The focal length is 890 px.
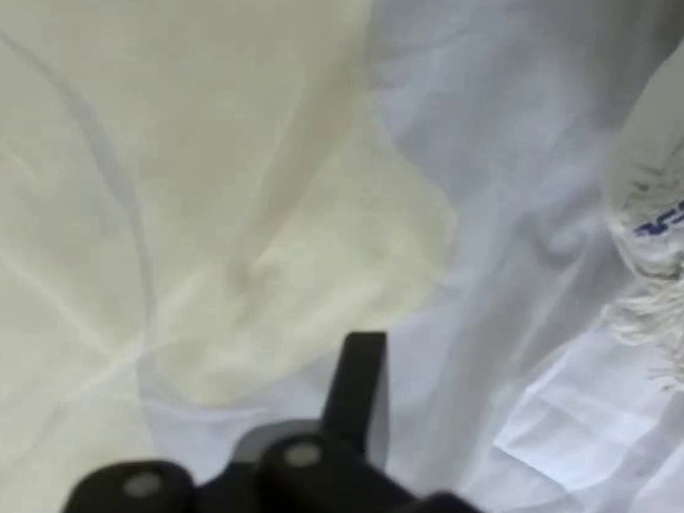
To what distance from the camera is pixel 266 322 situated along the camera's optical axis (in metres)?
0.280

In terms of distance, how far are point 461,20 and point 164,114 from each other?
0.096m

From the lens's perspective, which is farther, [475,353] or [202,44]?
[475,353]

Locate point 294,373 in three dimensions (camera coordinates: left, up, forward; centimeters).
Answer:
(1.5, -3.8, 29.0)

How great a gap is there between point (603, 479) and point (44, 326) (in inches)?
9.54

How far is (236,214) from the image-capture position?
26.5 cm

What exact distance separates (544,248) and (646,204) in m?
0.089

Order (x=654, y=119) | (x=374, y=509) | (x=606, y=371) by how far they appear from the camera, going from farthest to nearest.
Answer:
(x=606, y=371)
(x=654, y=119)
(x=374, y=509)

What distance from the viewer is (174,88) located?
24.8 centimetres

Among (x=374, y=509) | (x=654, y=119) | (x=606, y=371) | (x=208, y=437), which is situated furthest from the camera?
(x=606, y=371)

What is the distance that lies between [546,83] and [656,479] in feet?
0.664

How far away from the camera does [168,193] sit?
255 mm

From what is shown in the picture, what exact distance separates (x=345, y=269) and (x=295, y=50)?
0.070 metres

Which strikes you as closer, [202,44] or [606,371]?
[202,44]

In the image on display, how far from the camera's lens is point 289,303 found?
28.1 cm

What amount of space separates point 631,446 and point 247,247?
0.674 ft

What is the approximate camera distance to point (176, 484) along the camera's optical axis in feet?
0.364

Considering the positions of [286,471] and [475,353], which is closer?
[286,471]

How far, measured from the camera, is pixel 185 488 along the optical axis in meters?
0.110

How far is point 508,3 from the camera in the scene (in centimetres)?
28.2

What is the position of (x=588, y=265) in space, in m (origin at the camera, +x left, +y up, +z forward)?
(-0.092, -0.003, 0.325)

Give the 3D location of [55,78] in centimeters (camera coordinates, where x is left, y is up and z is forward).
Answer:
(7.1, 4.5, 23.6)

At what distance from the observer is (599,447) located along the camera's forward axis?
366 mm
